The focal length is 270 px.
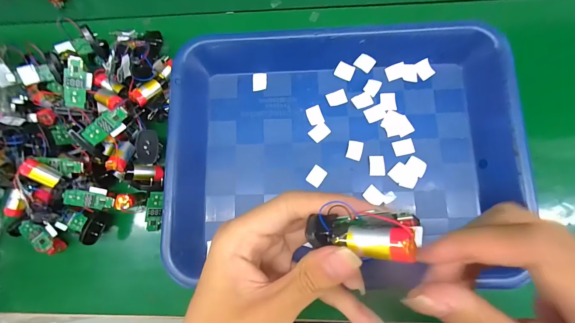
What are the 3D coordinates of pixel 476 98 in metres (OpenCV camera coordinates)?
(0.195, -0.065, 0.280)

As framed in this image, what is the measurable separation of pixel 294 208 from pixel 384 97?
7.97 inches

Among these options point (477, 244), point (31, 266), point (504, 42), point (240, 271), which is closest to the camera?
point (477, 244)

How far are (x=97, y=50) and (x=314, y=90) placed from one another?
237 mm

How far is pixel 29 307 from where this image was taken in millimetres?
346

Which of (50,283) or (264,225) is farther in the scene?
(50,283)

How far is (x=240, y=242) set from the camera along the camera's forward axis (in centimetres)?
14.9

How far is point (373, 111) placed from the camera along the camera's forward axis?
293mm

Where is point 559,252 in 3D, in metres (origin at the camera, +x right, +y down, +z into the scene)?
(0.103, 0.035, 0.103)

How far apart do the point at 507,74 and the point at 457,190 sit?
4.67 inches

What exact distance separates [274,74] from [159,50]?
5.44 inches

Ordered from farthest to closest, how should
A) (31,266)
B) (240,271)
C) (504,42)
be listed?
(31,266) > (504,42) > (240,271)

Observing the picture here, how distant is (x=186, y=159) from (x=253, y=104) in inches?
3.68

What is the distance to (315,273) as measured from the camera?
13.5cm

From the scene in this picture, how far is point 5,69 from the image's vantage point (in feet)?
0.93

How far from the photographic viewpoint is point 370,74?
30.3 centimetres

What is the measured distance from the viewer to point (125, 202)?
26.1 cm

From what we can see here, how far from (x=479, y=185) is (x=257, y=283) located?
24.5 cm

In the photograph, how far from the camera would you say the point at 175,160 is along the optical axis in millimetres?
268

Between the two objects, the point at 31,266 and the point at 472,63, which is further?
the point at 31,266

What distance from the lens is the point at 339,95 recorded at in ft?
0.98

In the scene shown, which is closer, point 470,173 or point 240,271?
point 240,271

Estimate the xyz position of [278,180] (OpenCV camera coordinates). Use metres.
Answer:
(-0.009, 0.020, 0.285)
